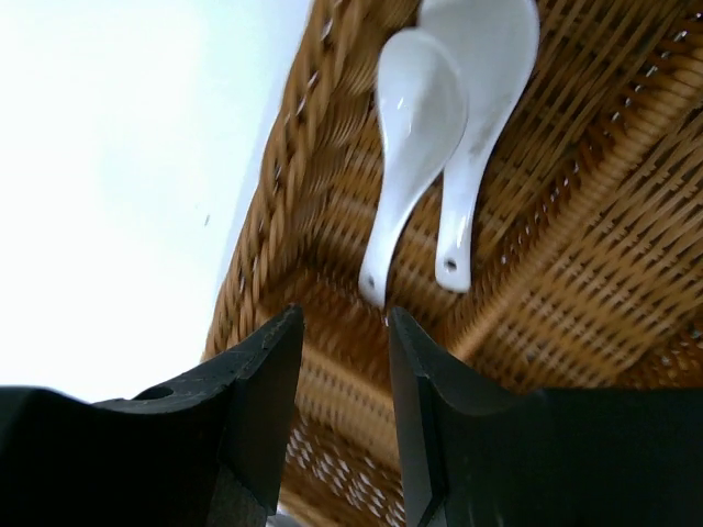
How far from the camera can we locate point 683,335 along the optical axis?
183mm

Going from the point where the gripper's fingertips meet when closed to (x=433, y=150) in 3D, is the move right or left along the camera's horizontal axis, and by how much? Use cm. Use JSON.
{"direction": "right", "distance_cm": 3.6}

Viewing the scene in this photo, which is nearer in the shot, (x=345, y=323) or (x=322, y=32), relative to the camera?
(x=322, y=32)

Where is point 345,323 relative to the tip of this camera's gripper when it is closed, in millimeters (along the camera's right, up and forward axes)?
(-2, -13, 71)

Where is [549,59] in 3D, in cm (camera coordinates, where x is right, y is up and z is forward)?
(7.2, 7.6, 16.3)

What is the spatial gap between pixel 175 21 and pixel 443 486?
0.809 ft

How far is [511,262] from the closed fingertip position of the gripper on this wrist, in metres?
0.066

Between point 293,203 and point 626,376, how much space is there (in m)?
0.176

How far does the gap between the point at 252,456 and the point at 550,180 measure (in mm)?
155

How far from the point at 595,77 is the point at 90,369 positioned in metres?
0.453

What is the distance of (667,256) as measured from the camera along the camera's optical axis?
0.581 feet

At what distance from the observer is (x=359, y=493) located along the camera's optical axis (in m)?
0.277

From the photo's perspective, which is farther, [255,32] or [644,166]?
[255,32]

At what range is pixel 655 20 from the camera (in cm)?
14.5

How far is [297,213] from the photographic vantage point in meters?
0.190

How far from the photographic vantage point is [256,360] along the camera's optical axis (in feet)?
0.308

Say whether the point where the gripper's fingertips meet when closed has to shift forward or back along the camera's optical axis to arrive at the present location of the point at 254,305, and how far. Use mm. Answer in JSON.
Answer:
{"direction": "forward", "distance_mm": 54}

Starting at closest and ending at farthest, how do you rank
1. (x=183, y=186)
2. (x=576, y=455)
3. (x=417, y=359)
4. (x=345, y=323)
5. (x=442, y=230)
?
(x=576, y=455) → (x=417, y=359) → (x=442, y=230) → (x=345, y=323) → (x=183, y=186)

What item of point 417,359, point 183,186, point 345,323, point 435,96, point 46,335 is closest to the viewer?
point 417,359

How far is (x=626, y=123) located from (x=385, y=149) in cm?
9.1

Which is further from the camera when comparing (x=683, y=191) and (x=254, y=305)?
(x=254, y=305)

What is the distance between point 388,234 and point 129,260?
212 millimetres

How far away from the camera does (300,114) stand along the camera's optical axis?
15.3 cm

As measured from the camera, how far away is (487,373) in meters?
0.235

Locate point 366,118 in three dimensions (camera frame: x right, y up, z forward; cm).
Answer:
(0.2, 6.5, 19.6)

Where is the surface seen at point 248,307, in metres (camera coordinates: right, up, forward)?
(-0.053, -0.022, 0.203)

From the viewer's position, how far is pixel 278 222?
17.6 centimetres
